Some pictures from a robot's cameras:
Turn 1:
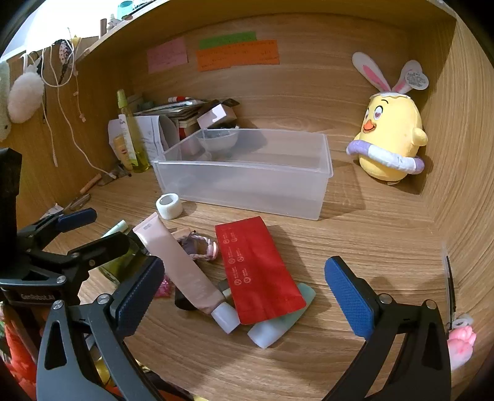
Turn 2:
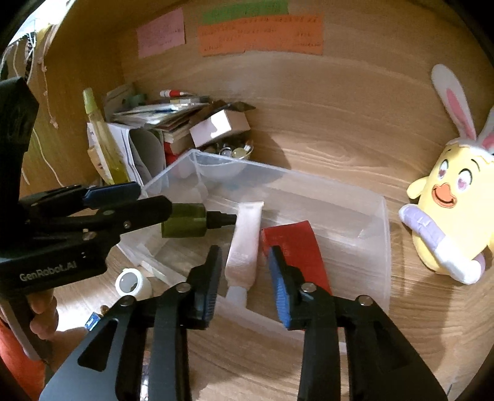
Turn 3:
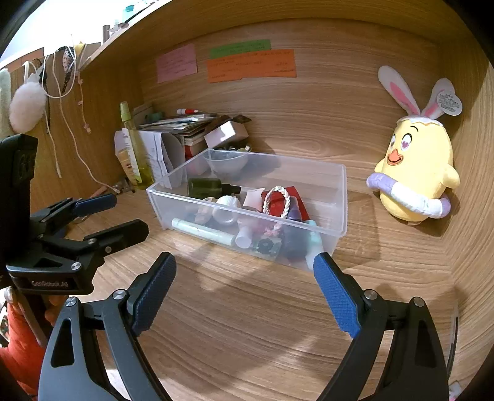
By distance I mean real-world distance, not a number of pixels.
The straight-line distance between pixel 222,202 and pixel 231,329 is 16.8 centimetres.
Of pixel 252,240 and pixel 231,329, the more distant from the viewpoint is pixel 252,240.
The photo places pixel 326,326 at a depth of 14.8 centimetres.
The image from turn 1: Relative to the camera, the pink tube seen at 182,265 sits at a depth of 16.4 centimetres.
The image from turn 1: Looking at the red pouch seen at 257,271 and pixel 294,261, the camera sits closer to the red pouch seen at 257,271.
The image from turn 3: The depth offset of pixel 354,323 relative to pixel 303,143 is -33.0 centimetres.
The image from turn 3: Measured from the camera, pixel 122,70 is 37.8 centimetres away.
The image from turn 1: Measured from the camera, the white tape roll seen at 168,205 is 26.4 centimetres away.
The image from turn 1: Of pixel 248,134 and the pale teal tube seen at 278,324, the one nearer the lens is the pale teal tube seen at 278,324.
